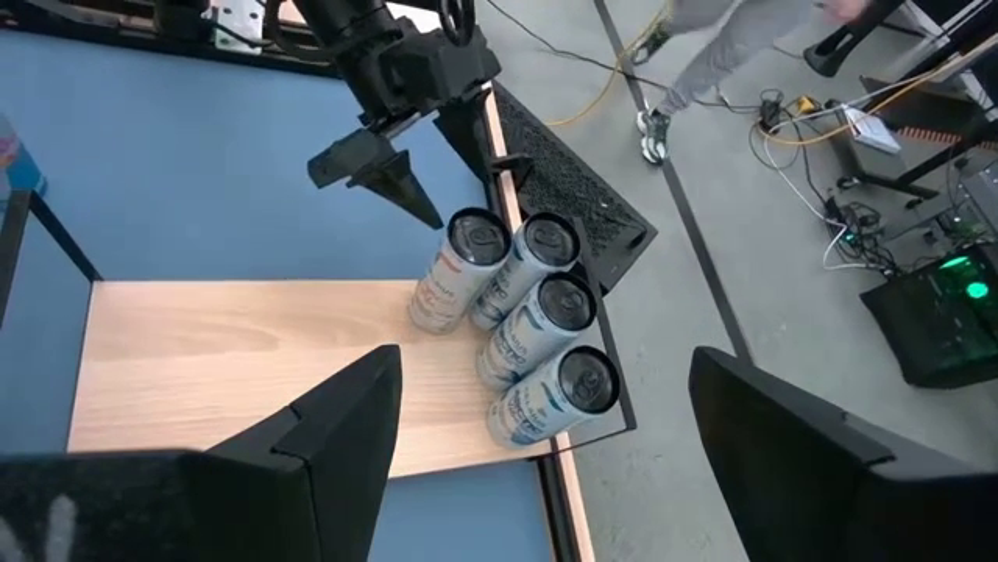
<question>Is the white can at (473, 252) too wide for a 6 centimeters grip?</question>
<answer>no</answer>
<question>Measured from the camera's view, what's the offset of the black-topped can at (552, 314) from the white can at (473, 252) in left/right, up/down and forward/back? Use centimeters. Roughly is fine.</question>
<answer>6 right, then 5 down, then 0 back</answer>
